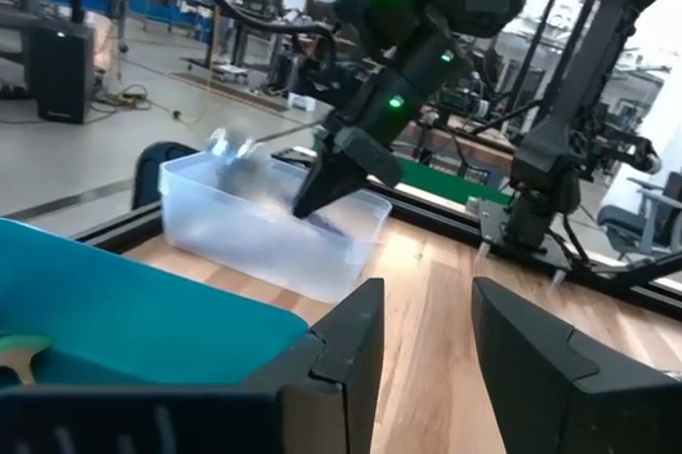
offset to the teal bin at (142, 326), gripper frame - left 14.8 cm; down 7.4 cm; forward 9.7 cm
